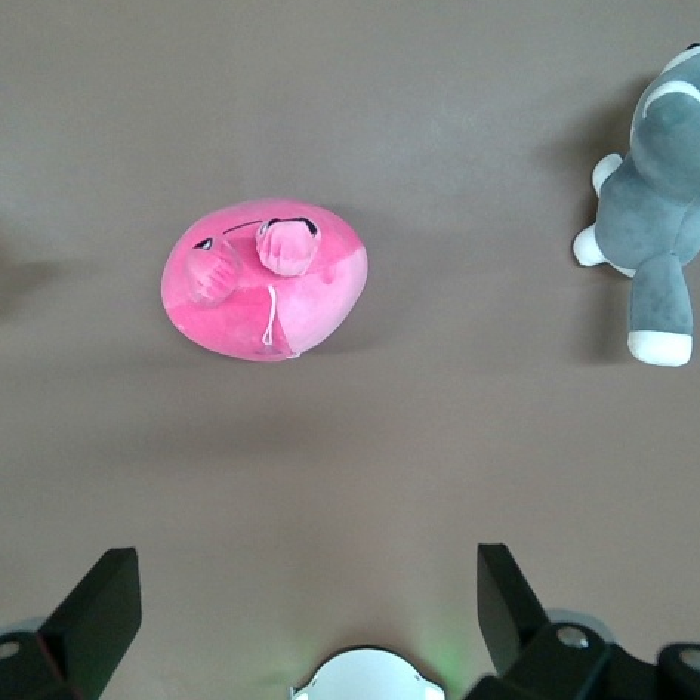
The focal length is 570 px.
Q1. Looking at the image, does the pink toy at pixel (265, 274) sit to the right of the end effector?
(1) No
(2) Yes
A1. (1) No

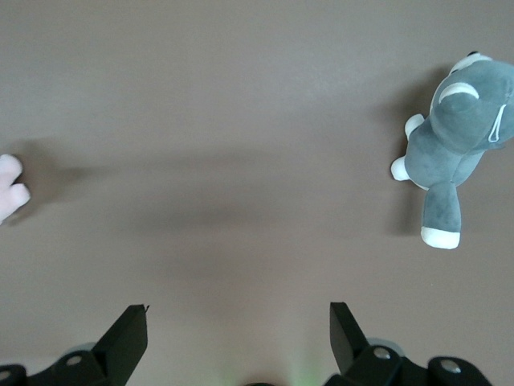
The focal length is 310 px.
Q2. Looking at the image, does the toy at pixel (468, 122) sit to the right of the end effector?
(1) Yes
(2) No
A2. (1) Yes

